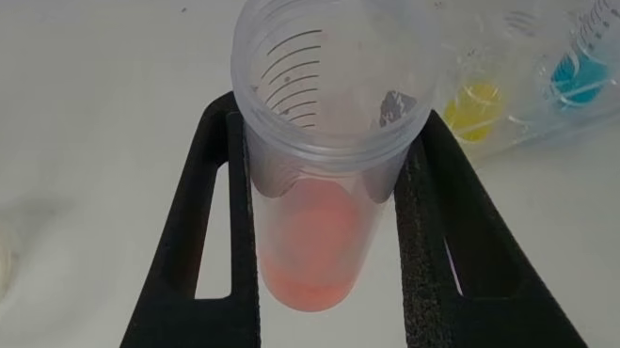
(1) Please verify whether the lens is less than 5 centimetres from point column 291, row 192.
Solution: no
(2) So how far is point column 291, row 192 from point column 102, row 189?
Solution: Roughly 27.3 centimetres in a straight line.
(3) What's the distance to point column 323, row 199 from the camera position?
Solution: Close to 11.1 centimetres.
